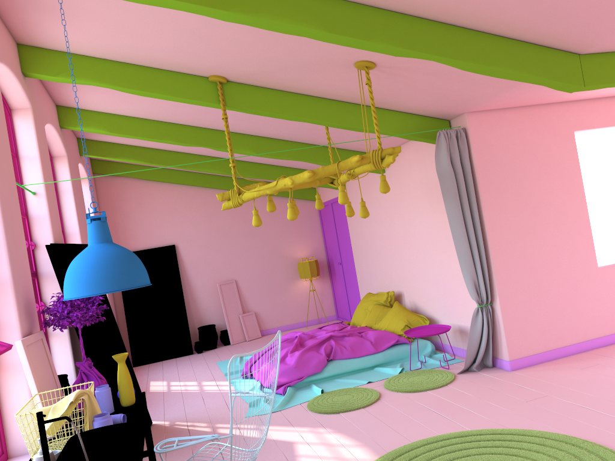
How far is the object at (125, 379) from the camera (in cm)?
399.7
